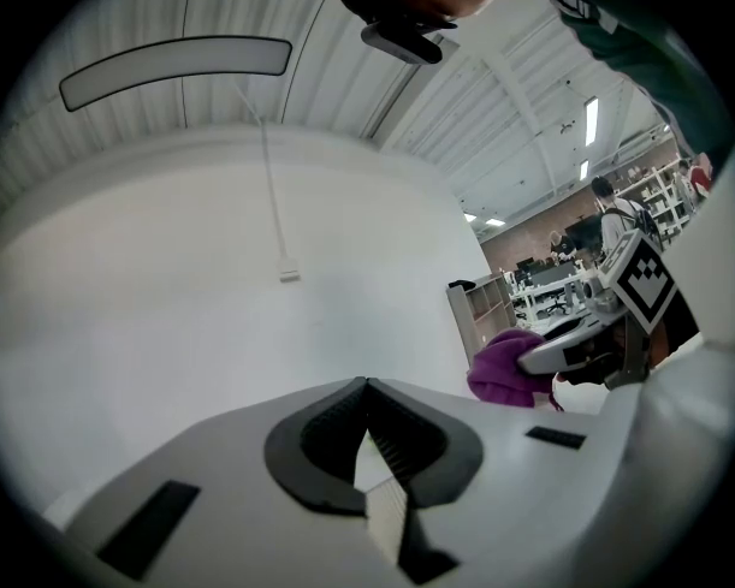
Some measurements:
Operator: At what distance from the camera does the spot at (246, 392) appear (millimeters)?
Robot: Around 529mm
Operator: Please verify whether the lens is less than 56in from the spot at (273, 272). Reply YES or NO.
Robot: YES
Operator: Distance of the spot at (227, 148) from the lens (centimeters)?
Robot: Around 70.5cm
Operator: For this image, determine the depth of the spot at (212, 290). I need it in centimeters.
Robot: Around 55.9cm
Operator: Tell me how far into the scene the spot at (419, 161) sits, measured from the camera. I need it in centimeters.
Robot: Around 169.1cm
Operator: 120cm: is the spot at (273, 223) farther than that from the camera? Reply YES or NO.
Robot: NO
